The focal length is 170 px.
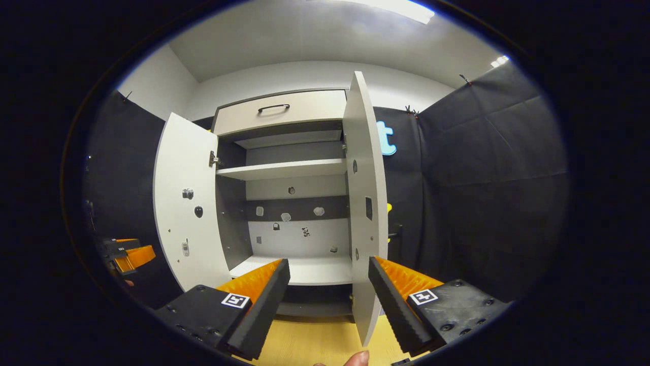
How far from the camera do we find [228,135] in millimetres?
504

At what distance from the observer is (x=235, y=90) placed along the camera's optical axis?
1.240 metres

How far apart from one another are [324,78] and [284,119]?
1.367m

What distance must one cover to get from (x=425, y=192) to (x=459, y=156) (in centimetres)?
42.0

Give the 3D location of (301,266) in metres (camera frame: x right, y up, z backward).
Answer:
(-0.104, -0.387, -0.618)

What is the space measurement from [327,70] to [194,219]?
6.341 ft

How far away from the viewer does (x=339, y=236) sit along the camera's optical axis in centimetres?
78.5

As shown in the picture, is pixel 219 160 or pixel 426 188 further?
pixel 426 188

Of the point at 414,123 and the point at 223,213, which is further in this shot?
the point at 414,123

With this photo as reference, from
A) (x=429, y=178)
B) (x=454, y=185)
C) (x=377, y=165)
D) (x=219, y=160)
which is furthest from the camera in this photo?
(x=429, y=178)

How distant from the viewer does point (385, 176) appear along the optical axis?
103.8 cm

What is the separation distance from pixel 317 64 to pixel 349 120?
1745mm

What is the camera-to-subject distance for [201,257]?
1.111 ft

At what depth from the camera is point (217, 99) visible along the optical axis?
3.940 feet

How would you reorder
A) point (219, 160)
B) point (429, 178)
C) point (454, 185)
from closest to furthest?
point (219, 160), point (454, 185), point (429, 178)

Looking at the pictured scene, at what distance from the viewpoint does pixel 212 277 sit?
1.152 feet

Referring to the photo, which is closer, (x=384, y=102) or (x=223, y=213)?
(x=223, y=213)

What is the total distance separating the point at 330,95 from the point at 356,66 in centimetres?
156.0

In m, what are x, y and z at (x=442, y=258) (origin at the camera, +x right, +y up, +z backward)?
(0.787, -0.554, -0.797)

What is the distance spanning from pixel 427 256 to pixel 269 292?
127.2cm

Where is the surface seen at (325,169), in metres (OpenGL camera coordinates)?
(-0.003, 0.076, -0.620)

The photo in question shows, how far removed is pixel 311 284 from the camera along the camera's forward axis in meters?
0.467

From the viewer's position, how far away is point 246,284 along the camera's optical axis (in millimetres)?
87
